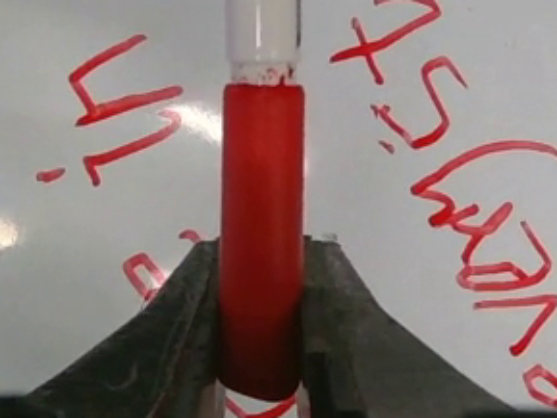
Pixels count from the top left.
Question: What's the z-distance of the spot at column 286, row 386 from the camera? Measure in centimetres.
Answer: That's 12.0 cm.

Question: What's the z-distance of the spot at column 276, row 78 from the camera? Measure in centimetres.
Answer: That's 10.6 cm.

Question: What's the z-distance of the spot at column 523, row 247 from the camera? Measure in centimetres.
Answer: That's 29.4 cm.

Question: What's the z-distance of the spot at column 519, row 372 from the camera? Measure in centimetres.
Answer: That's 28.9 cm.

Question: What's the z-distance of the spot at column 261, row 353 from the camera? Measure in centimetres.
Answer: That's 11.8 cm.

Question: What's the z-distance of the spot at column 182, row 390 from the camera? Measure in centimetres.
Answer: That's 8.1 cm.

